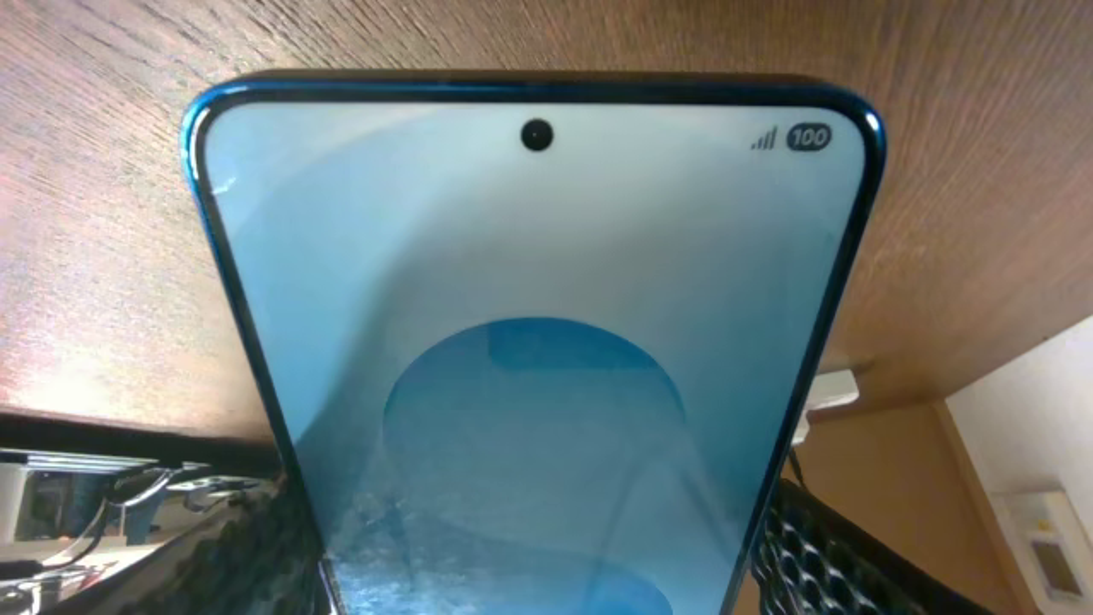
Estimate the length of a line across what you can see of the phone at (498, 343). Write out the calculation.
True size ≈ 7.7 cm
Opposite edges: (243, 341), (821, 347)
Size in pixels = sqrt((821 - 243)^2 + (347 - 341)^2) = 578 px
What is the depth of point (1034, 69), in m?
0.175
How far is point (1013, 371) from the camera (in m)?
0.643
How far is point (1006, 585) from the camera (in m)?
0.760
